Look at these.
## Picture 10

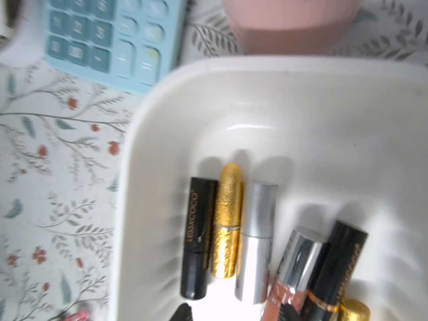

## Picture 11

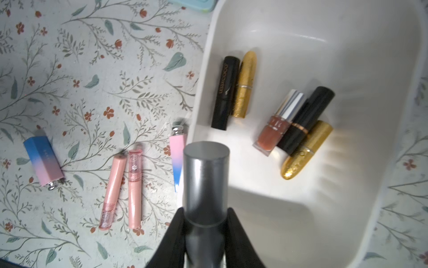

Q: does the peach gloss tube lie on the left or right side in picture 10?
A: right
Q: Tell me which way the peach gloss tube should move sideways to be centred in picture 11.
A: right
